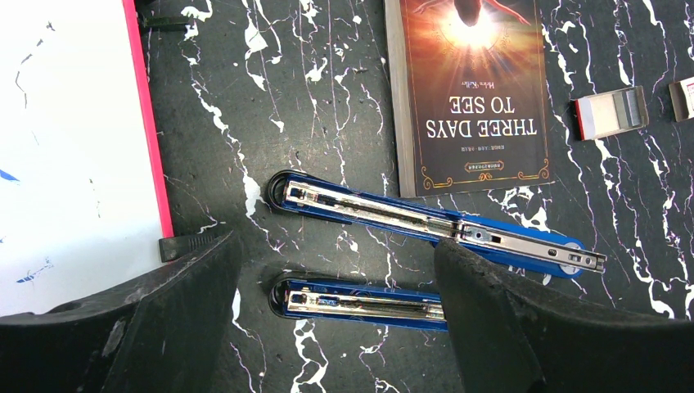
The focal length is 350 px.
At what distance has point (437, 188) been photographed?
0.875 ft

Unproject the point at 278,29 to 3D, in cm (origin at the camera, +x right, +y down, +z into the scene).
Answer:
(-4.5, -12.3, 25.4)

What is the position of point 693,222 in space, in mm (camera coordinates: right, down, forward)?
(367, 23, 364)

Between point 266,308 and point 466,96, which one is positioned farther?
point 466,96

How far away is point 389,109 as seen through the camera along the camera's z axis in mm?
276

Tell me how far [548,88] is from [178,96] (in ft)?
1.01

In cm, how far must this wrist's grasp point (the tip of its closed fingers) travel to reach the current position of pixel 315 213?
9.1

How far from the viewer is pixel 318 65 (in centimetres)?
26.1

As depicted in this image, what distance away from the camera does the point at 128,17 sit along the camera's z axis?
18.7 centimetres

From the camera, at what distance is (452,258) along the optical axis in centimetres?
12.4

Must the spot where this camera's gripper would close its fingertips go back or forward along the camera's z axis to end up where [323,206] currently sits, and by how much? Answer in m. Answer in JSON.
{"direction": "forward", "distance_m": 0.087}

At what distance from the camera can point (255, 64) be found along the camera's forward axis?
0.25m

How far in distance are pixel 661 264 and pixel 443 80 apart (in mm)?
301

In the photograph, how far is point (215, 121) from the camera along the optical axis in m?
0.24

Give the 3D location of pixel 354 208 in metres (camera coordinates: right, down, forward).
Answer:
(0.010, 0.006, 0.241)

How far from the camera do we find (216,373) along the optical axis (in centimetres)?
24.2

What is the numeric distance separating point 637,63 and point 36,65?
47.5cm

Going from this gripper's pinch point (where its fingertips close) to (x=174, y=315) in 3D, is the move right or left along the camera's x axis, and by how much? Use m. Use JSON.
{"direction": "left", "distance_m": 0.041}

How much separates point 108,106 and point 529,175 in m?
0.30

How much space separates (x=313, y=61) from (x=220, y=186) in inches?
4.45

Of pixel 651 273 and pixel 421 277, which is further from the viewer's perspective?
pixel 651 273

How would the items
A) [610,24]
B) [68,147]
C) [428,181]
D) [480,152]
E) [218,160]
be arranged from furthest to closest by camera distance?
[610,24] > [480,152] > [428,181] > [218,160] > [68,147]

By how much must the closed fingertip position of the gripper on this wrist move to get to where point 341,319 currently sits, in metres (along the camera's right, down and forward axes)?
(0.003, 0.064, 0.091)

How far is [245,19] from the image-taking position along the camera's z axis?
248 millimetres

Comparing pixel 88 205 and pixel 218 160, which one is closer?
pixel 88 205

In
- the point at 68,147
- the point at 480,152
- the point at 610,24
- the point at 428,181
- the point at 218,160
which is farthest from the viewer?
the point at 610,24
